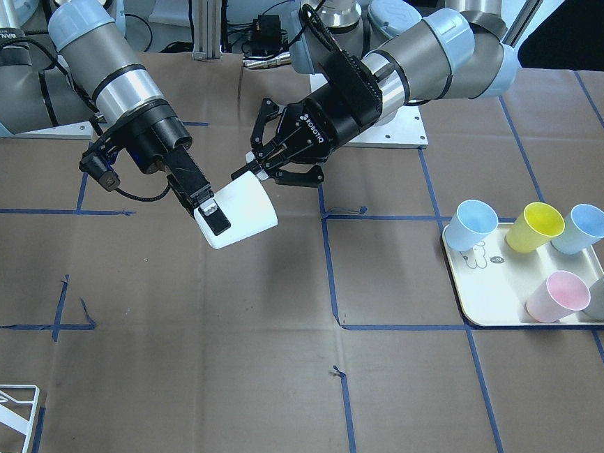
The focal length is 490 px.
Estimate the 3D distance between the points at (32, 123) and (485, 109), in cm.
101.4
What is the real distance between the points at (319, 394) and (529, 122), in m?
0.848
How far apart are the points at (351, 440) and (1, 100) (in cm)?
70.8
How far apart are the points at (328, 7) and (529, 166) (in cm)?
58.2
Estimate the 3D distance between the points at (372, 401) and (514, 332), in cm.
30.1
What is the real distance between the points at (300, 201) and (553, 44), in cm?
200.8
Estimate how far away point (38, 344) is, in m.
0.828
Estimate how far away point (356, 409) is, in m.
0.798
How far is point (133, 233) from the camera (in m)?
0.942
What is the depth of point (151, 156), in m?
0.568
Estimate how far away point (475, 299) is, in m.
0.902
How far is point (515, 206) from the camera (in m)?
1.013
